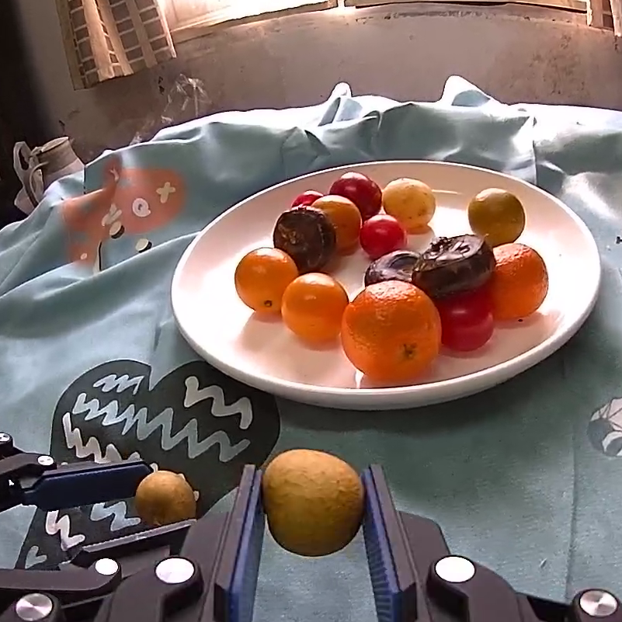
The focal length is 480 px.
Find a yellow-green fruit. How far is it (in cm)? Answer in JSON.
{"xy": [314, 501], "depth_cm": 10.8}
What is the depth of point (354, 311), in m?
0.210
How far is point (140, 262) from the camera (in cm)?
35.0
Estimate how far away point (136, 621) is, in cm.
6.2
